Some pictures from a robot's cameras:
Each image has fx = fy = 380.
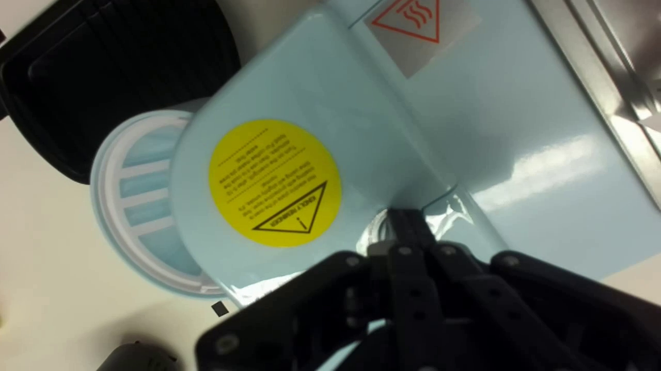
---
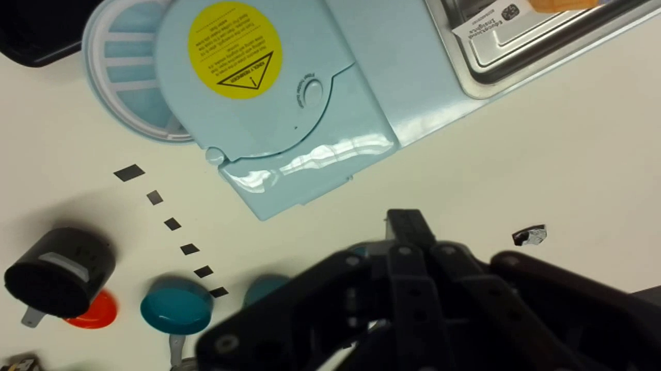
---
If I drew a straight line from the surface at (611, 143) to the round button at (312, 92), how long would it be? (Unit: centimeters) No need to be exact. Straight line: 47 centimetres.
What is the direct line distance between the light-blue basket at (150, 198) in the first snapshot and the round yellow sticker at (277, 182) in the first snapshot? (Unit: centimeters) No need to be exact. That's roughly 10 centimetres.
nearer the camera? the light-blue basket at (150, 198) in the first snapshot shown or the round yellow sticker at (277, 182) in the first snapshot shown The round yellow sticker is the nearer one.
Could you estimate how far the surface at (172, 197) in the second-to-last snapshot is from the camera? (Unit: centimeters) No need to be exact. Roughly 19 centimetres.
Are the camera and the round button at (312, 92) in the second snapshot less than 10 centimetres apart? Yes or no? No
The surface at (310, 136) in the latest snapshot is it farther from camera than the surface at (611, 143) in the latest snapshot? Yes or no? No
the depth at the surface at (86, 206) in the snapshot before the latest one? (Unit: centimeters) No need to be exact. Estimated at 46 centimetres.
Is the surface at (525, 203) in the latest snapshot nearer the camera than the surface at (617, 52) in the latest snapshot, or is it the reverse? The surface at (617, 52) in the latest snapshot, it seems.
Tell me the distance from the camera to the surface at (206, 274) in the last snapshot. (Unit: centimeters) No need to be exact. The depth is 63 centimetres.
